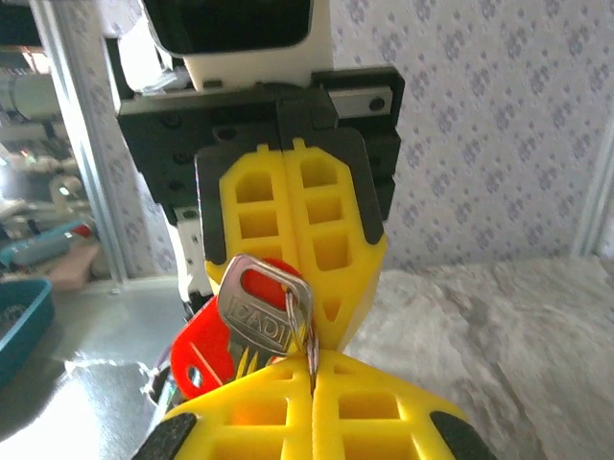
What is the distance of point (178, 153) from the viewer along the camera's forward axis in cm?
13.1

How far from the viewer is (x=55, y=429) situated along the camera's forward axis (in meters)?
0.454

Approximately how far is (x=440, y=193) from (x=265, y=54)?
709mm

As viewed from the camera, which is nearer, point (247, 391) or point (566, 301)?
point (247, 391)

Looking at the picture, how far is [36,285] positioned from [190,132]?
2.294 ft

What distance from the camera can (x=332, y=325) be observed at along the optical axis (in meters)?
0.096

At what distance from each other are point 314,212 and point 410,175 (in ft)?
2.244

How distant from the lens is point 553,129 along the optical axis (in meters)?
0.739

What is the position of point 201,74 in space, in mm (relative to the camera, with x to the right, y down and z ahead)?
(-37, -54, 129)

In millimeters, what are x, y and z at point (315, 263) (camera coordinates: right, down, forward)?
(2, 9, 101)

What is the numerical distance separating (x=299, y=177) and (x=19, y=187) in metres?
1.336

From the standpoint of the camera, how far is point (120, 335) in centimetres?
61.3

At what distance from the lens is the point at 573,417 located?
1.441ft

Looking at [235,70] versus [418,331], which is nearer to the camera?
[235,70]

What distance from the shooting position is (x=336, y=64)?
66.3 cm

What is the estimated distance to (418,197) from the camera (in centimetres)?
77.5

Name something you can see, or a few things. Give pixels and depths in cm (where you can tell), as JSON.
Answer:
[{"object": "silver key", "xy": [259, 316], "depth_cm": 9.5}, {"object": "flat red tag", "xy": [197, 359], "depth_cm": 10.9}, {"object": "keyring", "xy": [311, 334]}]

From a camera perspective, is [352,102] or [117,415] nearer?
[352,102]
